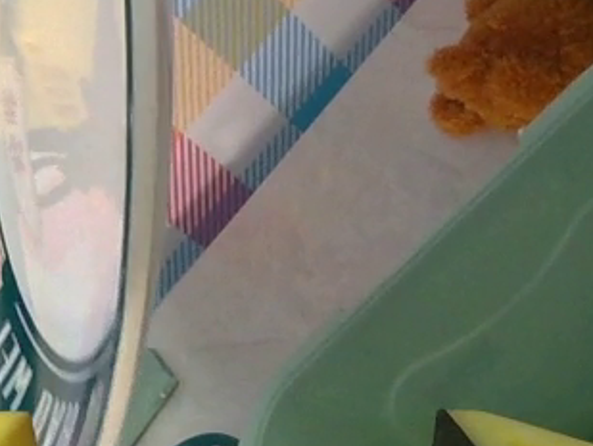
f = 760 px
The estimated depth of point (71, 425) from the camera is 13.8 cm.
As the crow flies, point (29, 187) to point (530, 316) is 23.3 cm.
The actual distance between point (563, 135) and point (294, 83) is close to 55.6 cm.
